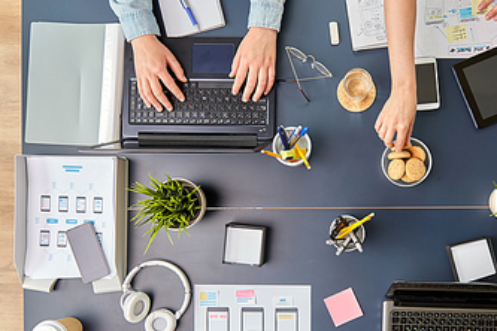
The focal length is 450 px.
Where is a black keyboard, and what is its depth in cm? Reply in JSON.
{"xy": [199, 106], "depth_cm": 112.2}
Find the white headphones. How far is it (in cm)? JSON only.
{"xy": [144, 301], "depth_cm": 113.9}
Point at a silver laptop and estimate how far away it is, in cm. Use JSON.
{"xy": [448, 321], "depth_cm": 110.1}
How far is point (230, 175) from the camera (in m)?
1.148
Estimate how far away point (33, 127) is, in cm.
113.4
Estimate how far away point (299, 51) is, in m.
1.147
